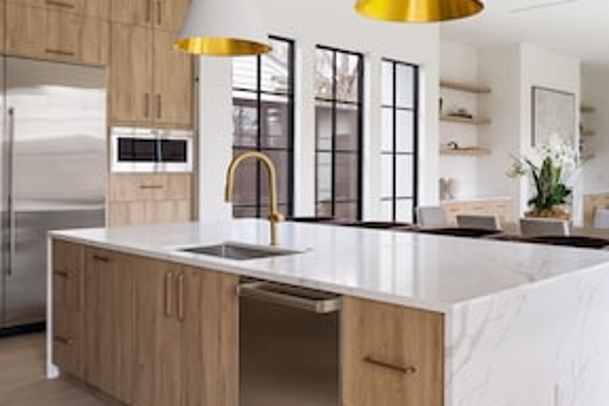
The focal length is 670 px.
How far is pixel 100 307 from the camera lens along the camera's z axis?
318cm

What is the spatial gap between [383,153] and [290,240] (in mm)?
4108

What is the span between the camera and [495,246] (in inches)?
105

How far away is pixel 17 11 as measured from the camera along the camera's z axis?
14.8ft

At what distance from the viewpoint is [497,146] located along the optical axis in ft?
28.5

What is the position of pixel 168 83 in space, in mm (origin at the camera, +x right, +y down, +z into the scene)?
(-999, -912, 5207)

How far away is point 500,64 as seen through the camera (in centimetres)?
861

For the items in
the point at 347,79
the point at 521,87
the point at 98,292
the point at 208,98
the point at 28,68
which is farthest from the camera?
the point at 521,87

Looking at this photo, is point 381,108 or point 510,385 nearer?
point 510,385

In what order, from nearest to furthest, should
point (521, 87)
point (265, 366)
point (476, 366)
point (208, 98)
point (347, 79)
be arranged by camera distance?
point (476, 366) → point (265, 366) → point (208, 98) → point (347, 79) → point (521, 87)

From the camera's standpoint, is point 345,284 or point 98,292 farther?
point 98,292

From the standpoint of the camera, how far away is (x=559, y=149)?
4647 millimetres

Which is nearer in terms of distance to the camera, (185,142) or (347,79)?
(185,142)

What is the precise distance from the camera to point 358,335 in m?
1.91

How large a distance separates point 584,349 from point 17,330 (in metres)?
3.73

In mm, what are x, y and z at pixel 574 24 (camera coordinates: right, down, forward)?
(3109, -2063, 7218)

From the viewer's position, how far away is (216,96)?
540cm

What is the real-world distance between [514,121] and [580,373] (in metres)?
6.78

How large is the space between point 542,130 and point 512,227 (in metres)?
4.22

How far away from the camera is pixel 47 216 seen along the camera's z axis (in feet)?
15.4

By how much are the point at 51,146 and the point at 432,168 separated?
408cm

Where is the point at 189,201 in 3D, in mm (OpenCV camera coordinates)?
(-861, -18, 5366)

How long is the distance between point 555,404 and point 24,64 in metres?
3.88
